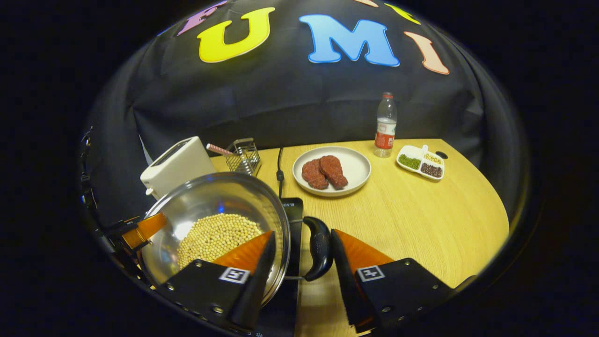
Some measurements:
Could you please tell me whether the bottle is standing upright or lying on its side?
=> The bottle is standing upright.
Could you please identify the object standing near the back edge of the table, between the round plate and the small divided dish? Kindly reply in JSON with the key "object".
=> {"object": "plastic bottle"}
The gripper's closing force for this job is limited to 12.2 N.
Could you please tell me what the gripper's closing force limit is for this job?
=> The gripper's closing force is limited to 12.2 N.
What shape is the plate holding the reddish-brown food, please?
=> Round
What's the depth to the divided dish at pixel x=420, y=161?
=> 14 inches
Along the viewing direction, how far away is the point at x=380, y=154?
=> 17 inches
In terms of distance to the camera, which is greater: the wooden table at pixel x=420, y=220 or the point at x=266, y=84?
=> the point at x=266, y=84
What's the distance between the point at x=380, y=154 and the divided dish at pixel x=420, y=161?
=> 6 inches
